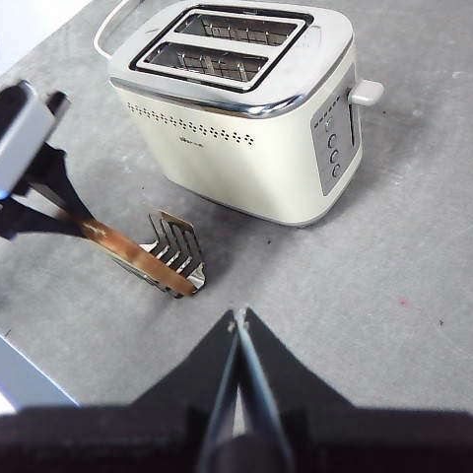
Operator: Needed: the hand-frame displacement taking the fingertips to the toaster at (243, 94). Answer in centimeters.
Robot: right 0.3 / up 4.7 / forward 29.2
